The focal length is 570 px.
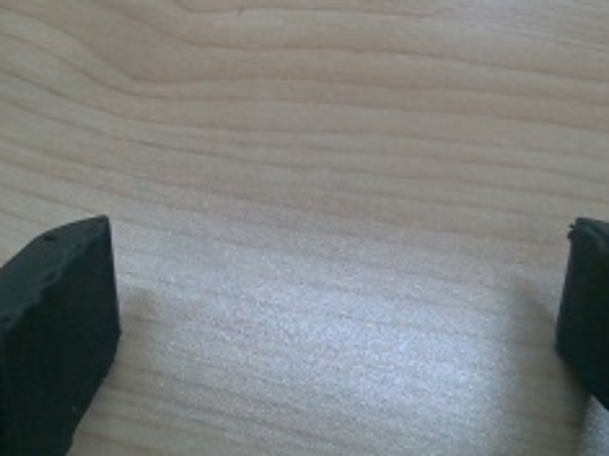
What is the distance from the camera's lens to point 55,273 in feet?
0.24

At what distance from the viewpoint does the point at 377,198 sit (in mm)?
119

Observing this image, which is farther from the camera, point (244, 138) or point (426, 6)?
point (426, 6)

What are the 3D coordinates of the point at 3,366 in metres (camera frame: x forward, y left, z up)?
(0.061, 0.033, -0.015)

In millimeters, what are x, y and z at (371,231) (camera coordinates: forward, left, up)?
(115, -14, -1)

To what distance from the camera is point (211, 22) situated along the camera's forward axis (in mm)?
141

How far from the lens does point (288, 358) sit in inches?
4.05

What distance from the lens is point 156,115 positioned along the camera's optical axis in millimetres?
127

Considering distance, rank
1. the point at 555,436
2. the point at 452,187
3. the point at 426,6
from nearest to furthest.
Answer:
the point at 555,436 → the point at 452,187 → the point at 426,6

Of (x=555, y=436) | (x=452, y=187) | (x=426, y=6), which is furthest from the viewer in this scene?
(x=426, y=6)

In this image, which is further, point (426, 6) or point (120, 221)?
point (426, 6)

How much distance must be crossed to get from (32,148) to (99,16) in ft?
0.14

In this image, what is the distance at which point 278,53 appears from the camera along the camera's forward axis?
0.448 feet

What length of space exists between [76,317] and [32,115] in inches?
2.73

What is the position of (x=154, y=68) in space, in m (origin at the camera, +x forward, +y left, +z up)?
(0.133, 0.036, 0.038)

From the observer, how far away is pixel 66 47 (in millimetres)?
136

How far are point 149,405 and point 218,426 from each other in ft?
0.04

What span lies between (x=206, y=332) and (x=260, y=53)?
0.231ft

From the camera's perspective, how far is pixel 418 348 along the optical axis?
10.5 centimetres

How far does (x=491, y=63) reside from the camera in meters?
0.14

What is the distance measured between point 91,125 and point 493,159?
9.0cm

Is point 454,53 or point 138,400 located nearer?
point 138,400

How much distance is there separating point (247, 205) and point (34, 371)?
2.29 inches
